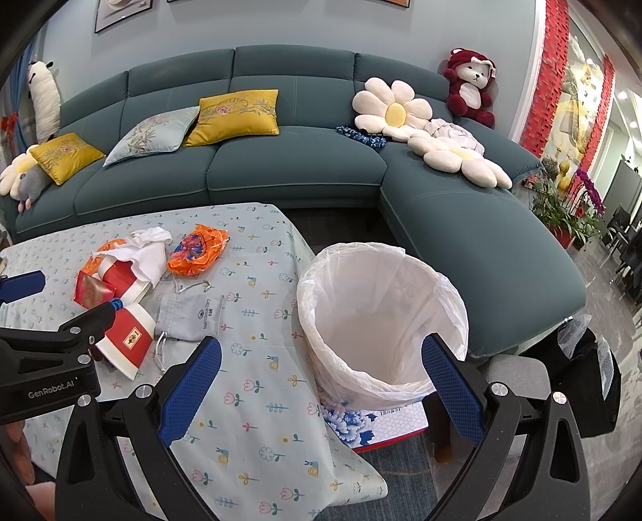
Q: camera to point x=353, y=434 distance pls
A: 16.7 in
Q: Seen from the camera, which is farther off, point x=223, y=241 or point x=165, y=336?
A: point x=223, y=241
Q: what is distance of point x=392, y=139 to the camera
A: 44.9 in
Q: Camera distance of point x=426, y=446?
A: 22.0 in
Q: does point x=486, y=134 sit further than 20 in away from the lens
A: yes
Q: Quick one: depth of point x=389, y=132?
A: 45.3 in
